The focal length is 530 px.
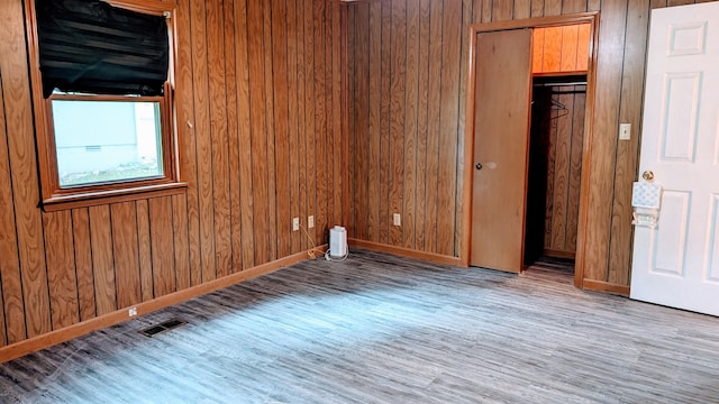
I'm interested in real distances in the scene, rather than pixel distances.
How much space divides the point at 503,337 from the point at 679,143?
176 cm

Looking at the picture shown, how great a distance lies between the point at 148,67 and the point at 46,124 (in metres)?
0.73

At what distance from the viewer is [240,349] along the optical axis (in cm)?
297

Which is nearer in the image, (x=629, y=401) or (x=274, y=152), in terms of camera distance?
(x=629, y=401)

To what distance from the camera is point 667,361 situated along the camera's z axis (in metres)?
2.81

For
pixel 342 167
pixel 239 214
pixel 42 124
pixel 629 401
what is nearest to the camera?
pixel 629 401

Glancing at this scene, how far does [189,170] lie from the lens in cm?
371

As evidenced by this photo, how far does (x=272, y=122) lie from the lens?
4.33 meters

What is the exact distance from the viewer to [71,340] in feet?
10.1

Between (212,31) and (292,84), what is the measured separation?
2.97 feet

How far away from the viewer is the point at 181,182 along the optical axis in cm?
365

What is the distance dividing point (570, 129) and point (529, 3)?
4.23 feet

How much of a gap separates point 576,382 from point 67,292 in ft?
9.37

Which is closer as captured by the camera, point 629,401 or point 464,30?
point 629,401

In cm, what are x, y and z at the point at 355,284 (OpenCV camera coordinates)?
(-3, 65, 413)

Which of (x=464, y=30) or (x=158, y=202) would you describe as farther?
(x=464, y=30)

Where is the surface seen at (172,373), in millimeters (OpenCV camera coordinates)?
(-960, 879, 2699)

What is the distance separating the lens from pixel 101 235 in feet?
10.6

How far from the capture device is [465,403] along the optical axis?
7.91 feet

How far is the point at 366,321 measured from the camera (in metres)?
3.38

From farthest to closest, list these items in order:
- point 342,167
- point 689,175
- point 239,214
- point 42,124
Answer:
point 342,167 → point 239,214 → point 689,175 → point 42,124

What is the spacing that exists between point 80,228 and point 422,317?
85.8 inches

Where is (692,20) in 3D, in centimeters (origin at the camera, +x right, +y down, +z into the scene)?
(212, -115, 335)
